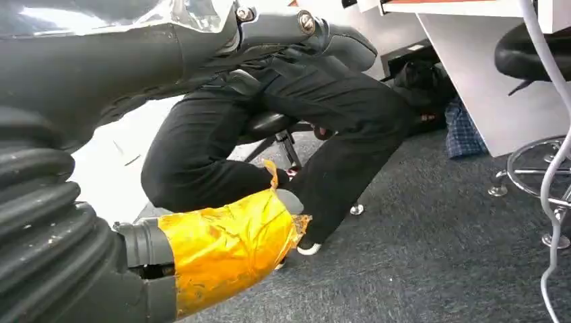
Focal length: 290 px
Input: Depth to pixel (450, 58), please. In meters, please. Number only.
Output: 0.813
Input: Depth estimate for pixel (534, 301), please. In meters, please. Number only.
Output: 0.551
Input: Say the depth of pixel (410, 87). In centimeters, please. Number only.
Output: 108.7
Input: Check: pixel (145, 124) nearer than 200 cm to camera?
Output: no
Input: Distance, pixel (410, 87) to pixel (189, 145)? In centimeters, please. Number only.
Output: 84.6
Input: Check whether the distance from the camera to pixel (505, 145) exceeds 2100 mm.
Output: no
